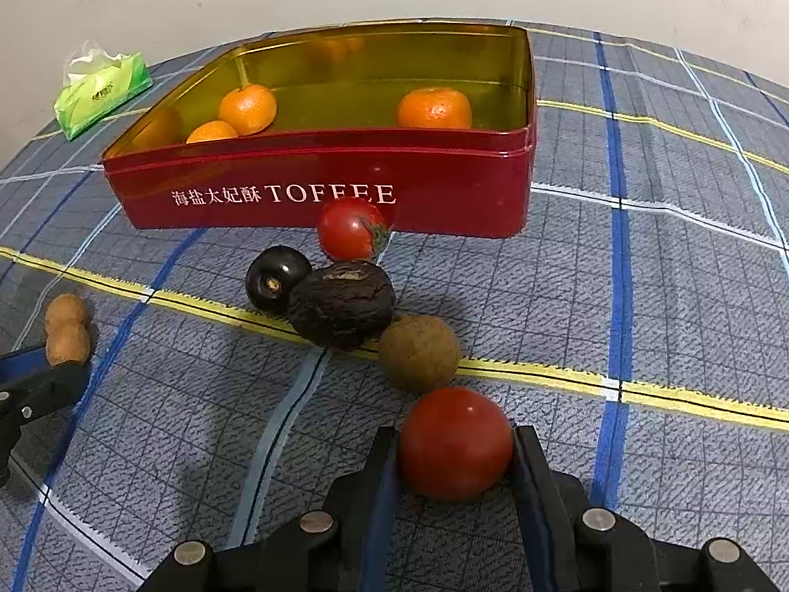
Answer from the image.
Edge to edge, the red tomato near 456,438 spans 30mm.
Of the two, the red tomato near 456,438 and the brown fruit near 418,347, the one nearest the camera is the red tomato.
